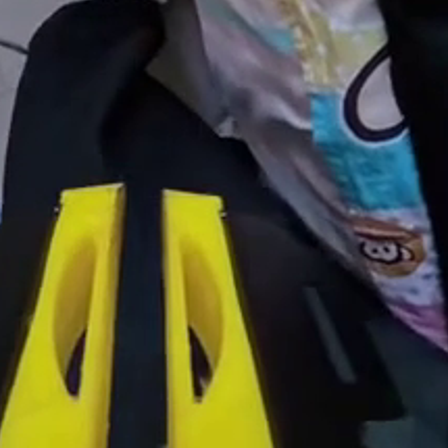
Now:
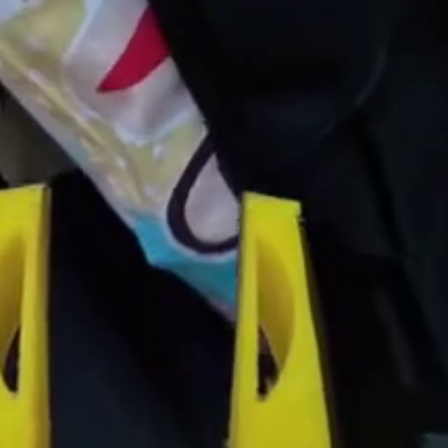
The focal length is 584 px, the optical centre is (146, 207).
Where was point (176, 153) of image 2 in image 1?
[366, 45]
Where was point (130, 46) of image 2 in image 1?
out of view
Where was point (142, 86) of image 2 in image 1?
out of view
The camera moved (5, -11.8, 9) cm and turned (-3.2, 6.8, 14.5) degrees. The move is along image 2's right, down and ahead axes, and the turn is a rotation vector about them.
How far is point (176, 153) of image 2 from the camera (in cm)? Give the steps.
Match in image 1: (366, 45)
Lens distortion: too large to triangulate
Estimated depth ≈ 24.8 cm
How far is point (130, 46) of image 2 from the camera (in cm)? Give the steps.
Match in image 1: out of view, so can't triangulate
Estimated depth ≈ 21.5 cm
